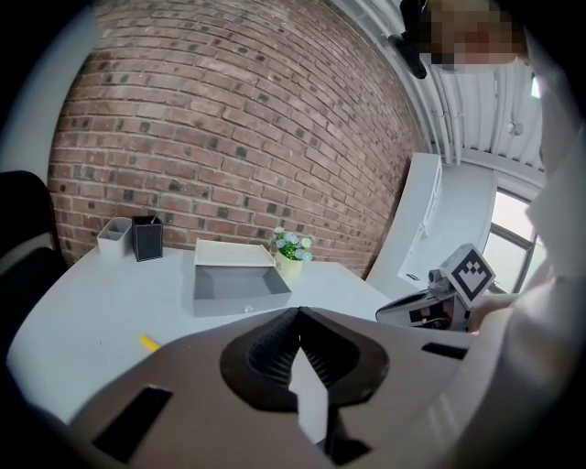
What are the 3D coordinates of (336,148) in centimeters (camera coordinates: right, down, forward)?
(21.5, -45.7, 63.2)

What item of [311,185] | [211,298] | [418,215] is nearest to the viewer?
[211,298]

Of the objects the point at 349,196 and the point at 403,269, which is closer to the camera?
the point at 349,196

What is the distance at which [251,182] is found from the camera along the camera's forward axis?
0.50 meters

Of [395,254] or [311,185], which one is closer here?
[311,185]

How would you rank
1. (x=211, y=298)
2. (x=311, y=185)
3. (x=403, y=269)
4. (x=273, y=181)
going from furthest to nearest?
(x=403, y=269) > (x=311, y=185) > (x=273, y=181) > (x=211, y=298)

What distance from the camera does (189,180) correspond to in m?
0.39

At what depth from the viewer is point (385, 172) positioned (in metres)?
0.91

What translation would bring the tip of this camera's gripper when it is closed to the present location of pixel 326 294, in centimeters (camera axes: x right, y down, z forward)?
(11.1, 16.8, 38.9)

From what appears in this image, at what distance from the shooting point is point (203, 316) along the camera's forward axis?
24.3 centimetres

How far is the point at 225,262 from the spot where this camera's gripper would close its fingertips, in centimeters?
32.0

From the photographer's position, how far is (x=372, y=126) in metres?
0.69

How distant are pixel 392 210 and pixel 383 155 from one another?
0.57 m

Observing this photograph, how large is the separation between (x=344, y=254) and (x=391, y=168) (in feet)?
2.71

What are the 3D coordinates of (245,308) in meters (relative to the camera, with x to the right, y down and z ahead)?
(-0.115, 0.168, 0.292)

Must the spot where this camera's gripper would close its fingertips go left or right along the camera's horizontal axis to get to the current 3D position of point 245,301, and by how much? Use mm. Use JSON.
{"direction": "left", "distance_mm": 119}

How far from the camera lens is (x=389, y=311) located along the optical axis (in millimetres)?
181

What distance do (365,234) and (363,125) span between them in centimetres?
78.9

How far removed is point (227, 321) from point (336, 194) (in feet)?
2.45

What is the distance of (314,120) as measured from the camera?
520 millimetres

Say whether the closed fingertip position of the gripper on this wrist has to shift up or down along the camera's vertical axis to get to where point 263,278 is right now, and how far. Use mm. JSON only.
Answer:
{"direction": "down", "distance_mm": 88}

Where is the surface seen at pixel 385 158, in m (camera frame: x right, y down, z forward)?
(0.696, -0.606, 0.865)

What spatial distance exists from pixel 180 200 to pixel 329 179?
2.191ft

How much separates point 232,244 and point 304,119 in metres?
0.60

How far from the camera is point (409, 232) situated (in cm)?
98.2

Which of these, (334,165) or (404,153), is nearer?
(334,165)

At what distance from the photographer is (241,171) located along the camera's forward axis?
471mm
